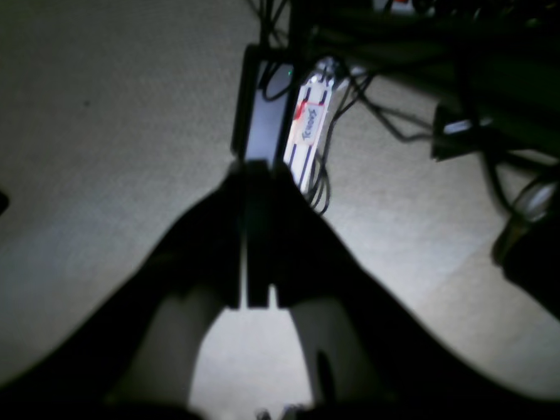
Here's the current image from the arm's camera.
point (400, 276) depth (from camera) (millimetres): 1027
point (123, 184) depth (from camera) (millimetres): 728
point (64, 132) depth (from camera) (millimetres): 654
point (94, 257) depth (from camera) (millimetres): 803
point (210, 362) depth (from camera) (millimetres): 1050
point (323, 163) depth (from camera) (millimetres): 790
